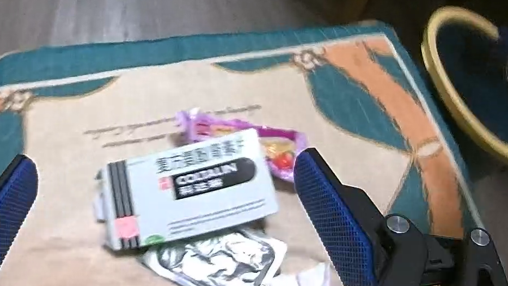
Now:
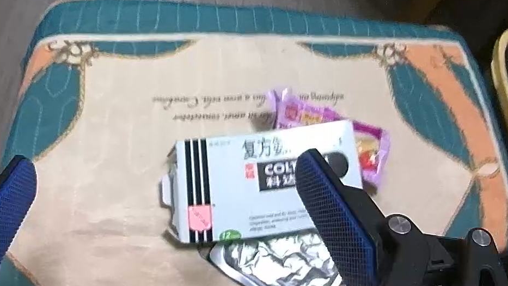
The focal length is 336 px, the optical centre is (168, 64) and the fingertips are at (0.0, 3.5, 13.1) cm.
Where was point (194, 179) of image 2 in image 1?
[118, 195]
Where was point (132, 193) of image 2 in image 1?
[73, 213]
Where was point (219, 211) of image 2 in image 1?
[143, 220]
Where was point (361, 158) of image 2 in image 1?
[276, 160]
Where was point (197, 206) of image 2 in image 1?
[124, 217]
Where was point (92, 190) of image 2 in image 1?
[41, 214]
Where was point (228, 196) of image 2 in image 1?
[149, 207]
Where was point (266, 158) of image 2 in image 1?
[178, 171]
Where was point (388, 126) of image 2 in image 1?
[307, 126]
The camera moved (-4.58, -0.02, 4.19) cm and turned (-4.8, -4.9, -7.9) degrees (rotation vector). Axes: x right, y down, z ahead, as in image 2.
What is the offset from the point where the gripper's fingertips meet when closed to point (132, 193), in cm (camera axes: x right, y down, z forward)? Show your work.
In image 1: (73, 213)
Lens distortion: too large to triangulate
Estimated depth ≈ 23.0 cm
Right of the camera ≈ -2.6 cm
Down from the camera ≈ 9.3 cm
Offset = (right, down, depth) − fingertips = (-2.6, 9.3, 23.0) − (0.0, 3.5, 13.1) = (-2.6, 5.8, 9.9) cm
If I closed now, would that point be between the fingertips? no
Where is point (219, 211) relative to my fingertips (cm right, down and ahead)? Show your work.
In image 1: (143, 220)
Lens distortion: too large to triangulate
Estimated depth ≈ 19.7 cm
Right of the camera ≈ 3.3 cm
Down from the camera ≈ 9.3 cm
Offset = (right, down, depth) − fingertips = (3.3, 9.3, 19.7) − (0.0, 3.5, 13.1) = (3.3, 5.8, 6.6) cm
If I closed now, would that point be between the fingertips? no
